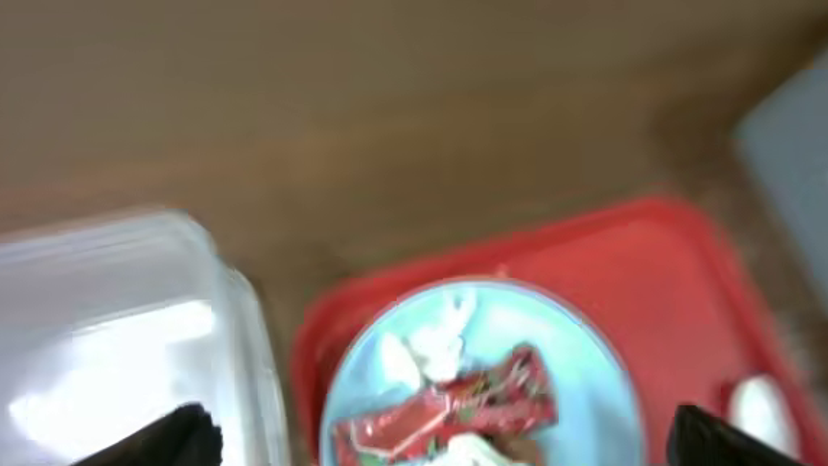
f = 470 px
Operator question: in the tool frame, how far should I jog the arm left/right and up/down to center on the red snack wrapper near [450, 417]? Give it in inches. 0.2 inches to the right / 5.1 inches down
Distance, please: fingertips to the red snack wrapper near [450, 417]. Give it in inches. 7.4 inches
